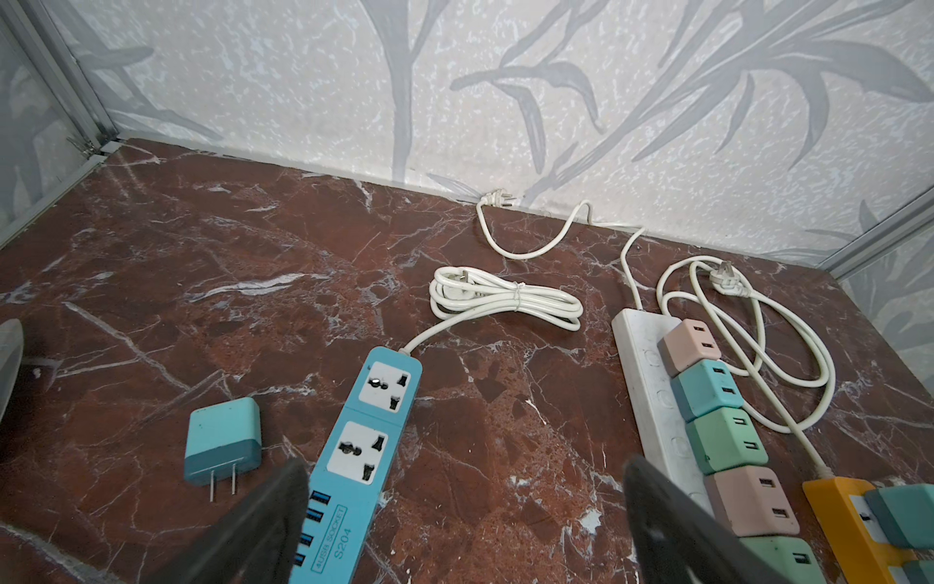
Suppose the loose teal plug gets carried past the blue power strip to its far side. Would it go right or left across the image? right
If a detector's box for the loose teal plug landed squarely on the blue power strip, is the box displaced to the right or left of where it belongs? right
